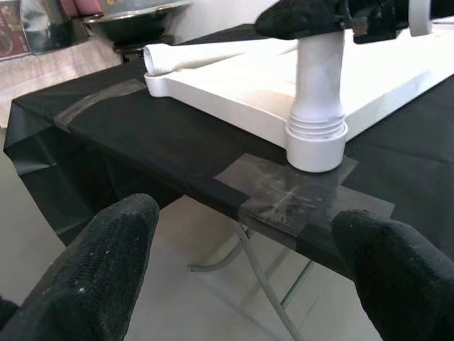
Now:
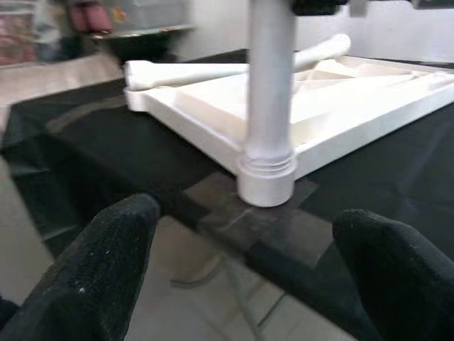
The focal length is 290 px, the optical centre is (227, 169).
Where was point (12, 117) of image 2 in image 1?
[13, 113]
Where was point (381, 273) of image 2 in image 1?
on the gripper
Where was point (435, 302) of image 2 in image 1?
on the gripper
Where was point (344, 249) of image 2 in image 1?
on the gripper
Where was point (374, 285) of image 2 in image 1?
on the gripper
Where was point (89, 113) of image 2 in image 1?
[97, 102]
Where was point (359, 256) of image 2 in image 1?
on the gripper
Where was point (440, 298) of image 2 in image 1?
on the gripper
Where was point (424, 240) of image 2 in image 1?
on the gripper
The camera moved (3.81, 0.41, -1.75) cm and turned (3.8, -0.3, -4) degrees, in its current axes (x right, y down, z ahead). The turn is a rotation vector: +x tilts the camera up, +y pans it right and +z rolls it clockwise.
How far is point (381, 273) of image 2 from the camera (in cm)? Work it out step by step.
In image 1: it moves with the camera, so can't triangulate
Estimated depth ≈ 7.7 cm
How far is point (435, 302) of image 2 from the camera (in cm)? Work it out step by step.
In image 1: it moves with the camera, so can't triangulate
Estimated depth ≈ 6.1 cm
